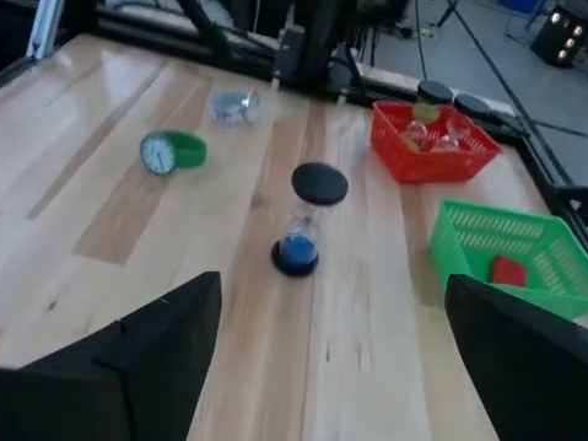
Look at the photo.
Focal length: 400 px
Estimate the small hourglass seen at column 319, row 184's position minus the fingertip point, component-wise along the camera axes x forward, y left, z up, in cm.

(20.5, -0.6, 4.7)

